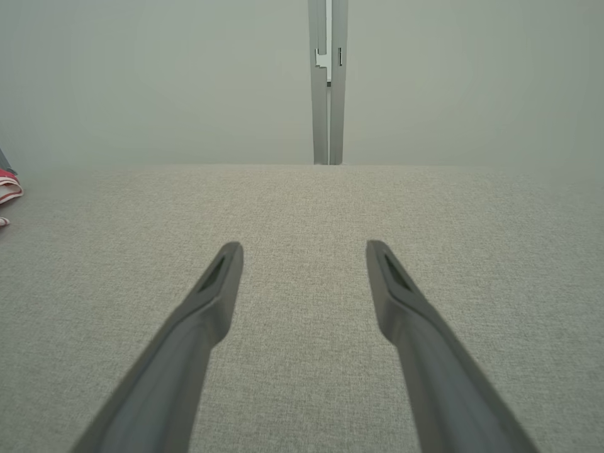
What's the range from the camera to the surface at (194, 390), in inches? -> The depth is 2.6 in.
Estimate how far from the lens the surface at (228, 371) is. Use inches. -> Estimated at 8.6 in.
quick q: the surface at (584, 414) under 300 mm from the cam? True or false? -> True.
